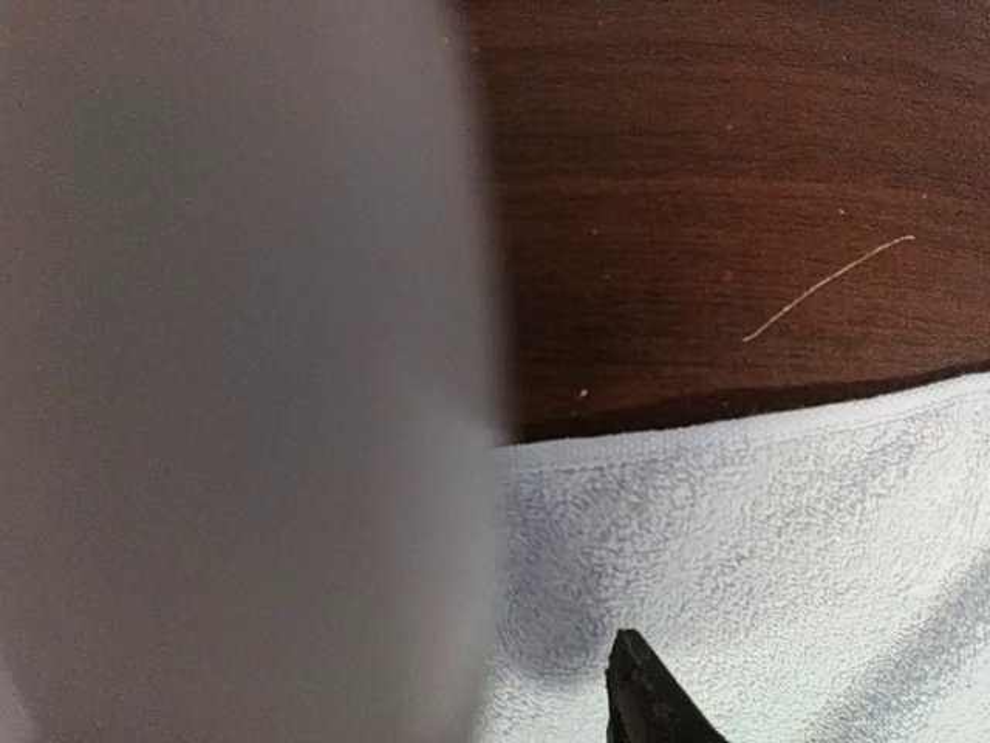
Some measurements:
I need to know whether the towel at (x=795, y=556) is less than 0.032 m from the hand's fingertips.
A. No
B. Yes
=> A
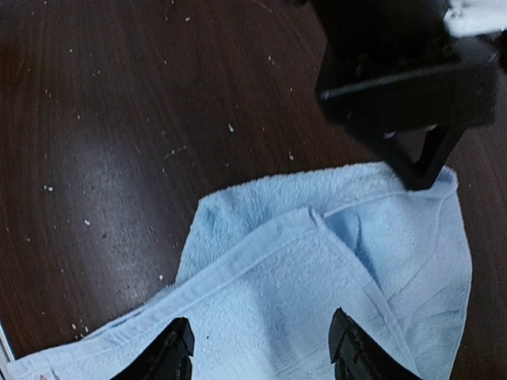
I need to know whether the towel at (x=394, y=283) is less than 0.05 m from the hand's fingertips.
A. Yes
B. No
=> B
